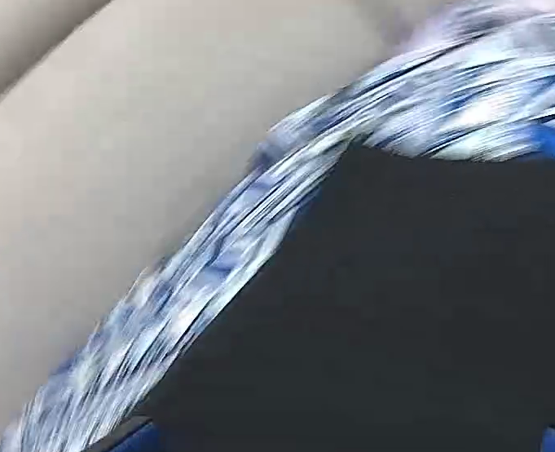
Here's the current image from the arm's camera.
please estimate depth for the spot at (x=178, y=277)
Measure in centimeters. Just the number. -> 44.1
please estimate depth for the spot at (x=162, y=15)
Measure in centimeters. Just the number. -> 57.8
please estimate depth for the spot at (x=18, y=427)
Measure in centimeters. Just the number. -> 50.4
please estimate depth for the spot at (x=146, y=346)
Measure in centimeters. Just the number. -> 37.0
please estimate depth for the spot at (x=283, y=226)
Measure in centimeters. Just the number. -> 37.4
